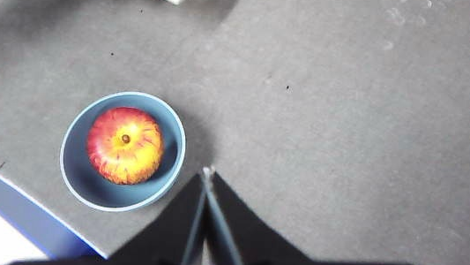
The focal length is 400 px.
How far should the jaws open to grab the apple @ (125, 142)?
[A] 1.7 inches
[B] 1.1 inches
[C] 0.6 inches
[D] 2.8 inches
D
